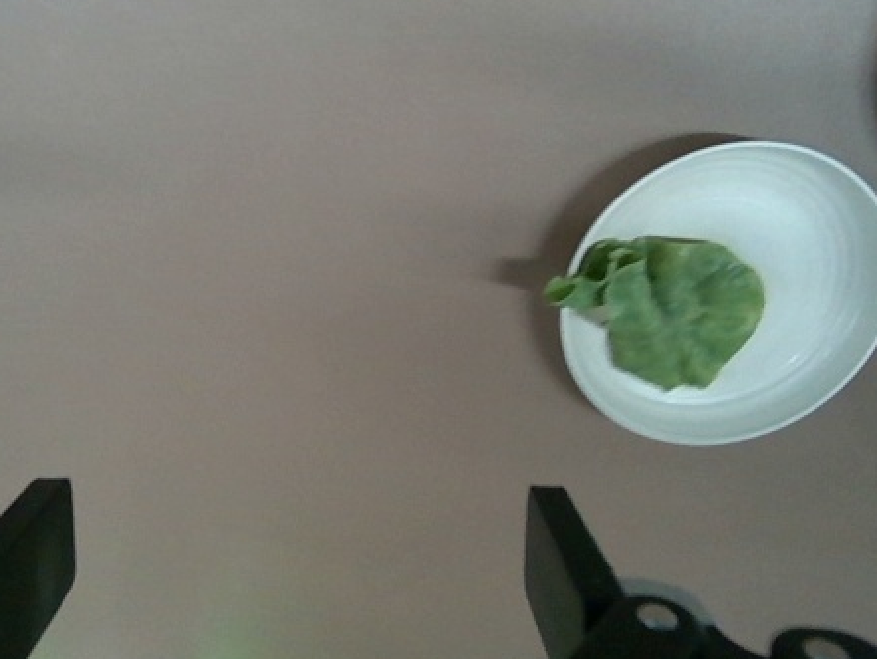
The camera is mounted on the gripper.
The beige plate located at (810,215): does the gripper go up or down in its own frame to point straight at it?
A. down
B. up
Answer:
B
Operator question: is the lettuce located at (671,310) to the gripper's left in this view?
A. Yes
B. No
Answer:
B
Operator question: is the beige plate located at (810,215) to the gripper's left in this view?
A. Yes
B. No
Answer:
B
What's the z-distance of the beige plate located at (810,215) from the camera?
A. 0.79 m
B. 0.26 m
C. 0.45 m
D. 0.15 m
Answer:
C
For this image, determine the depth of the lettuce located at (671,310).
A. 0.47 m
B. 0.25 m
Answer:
A
